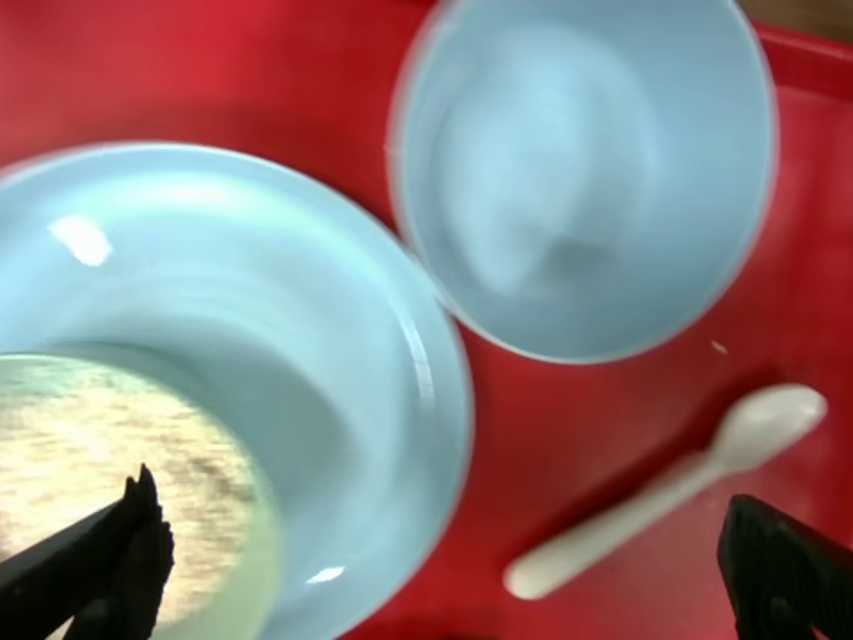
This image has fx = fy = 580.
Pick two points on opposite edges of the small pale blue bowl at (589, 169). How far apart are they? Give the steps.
Actual span ≈ 12.0 cm
Opposite edges: (393, 181), (772, 181)
Span in pixels = 772 - 393 = 379 px
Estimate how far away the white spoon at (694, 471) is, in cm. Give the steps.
Actual span ≈ 15.7 cm
Opposite edges: (516, 597), (812, 390)
Span in pixels = √((812 - 516)² + (597 - 390)²) = 361 px
Depth = focal length · actual span / span in pixels = 580 · 15.7 / 361 = 25.2 cm
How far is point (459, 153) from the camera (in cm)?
20.3
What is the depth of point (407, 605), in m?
0.24
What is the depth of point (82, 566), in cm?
7.4
